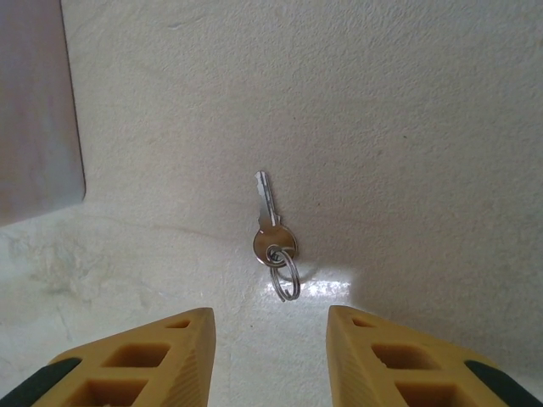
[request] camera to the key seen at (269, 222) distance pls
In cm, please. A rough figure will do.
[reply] Approx. 10 cm
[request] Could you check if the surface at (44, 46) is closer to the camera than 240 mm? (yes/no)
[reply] Yes
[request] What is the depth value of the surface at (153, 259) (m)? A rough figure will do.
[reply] Approx. 0.14 m
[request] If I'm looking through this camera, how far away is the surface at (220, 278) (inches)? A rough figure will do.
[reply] Approx. 5 in
